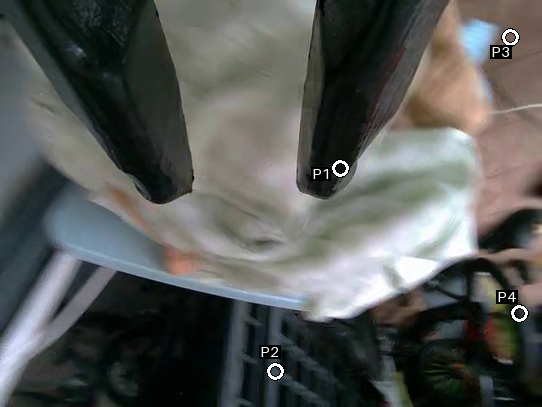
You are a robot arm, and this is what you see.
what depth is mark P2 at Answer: 106.8 cm
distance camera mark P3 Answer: 85.3 cm
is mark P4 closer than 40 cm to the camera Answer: no
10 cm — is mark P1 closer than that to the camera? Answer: yes
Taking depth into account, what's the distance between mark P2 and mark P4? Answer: 72.0 cm
